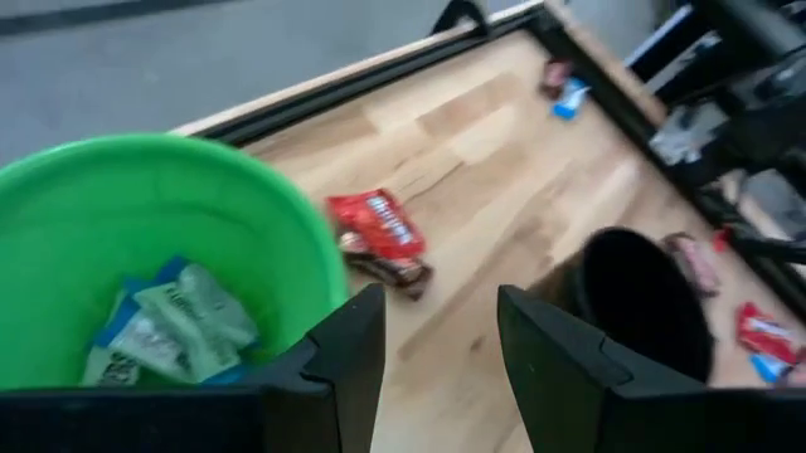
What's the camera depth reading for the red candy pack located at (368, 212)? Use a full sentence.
The red candy pack located at (368, 212) is at a depth of 0.380 m.
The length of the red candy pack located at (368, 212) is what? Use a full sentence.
Physically, the red candy pack located at (368, 212) is about 0.088 m in length.
